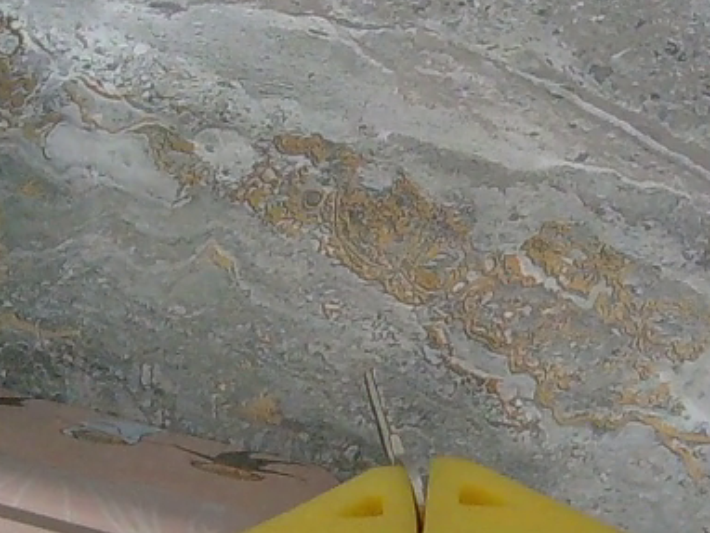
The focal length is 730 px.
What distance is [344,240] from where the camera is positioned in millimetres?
182

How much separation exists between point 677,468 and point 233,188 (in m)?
0.127

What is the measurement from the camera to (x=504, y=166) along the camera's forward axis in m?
0.181

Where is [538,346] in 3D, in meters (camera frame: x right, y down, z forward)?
(0.044, 0.019, 0.173)

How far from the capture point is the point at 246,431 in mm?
178

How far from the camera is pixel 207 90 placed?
193mm

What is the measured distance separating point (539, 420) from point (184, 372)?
8.6 centimetres

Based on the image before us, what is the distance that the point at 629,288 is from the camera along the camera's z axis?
173 mm

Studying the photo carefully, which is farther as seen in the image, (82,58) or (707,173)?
(82,58)

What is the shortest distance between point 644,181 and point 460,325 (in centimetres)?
5.9

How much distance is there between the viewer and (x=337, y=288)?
18.1 cm

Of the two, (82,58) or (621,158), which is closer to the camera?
(621,158)

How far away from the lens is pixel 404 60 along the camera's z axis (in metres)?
0.188

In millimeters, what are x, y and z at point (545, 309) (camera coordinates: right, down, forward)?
(46, 10, 174)

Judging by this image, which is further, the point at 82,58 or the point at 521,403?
the point at 82,58

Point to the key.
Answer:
(385, 437)

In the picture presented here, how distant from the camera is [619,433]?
0.551 feet

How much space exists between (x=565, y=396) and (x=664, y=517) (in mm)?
35
